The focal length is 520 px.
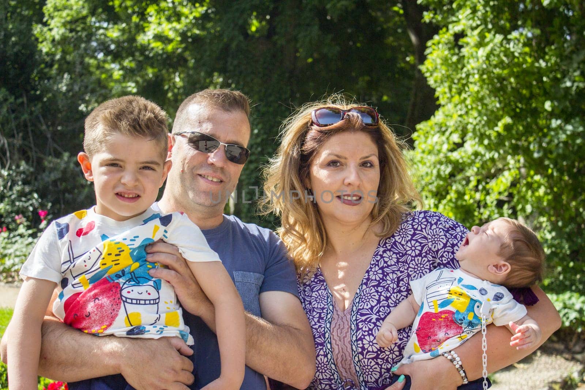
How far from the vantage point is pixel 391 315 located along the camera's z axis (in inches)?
95.1

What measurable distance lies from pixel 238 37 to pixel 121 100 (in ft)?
23.3

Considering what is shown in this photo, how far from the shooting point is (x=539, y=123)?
17.2 ft

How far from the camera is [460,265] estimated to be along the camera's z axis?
98.6 inches

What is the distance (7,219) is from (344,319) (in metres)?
8.58

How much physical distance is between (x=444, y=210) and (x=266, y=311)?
390cm

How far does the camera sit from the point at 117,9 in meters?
10.0

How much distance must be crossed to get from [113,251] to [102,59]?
10.4 m

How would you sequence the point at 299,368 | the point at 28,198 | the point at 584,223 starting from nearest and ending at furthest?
the point at 299,368 → the point at 584,223 → the point at 28,198

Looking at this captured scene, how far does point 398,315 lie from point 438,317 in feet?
0.63

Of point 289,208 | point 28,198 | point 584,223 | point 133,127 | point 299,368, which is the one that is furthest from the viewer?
point 28,198

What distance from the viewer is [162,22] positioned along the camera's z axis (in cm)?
1016

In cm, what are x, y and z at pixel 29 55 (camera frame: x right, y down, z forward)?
(-539, -286, 1067)

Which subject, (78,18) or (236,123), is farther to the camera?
(78,18)

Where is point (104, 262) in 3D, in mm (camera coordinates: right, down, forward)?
(-686, 245, 1899)

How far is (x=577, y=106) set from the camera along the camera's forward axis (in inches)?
193

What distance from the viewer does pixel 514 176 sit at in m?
5.49

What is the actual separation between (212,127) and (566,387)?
4422 mm

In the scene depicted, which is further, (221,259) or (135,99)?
(221,259)

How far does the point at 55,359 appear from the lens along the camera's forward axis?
194cm

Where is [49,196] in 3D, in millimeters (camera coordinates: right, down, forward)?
(-4562, 21, 9773)

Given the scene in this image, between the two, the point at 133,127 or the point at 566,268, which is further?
the point at 566,268

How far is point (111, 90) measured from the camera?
11.3m
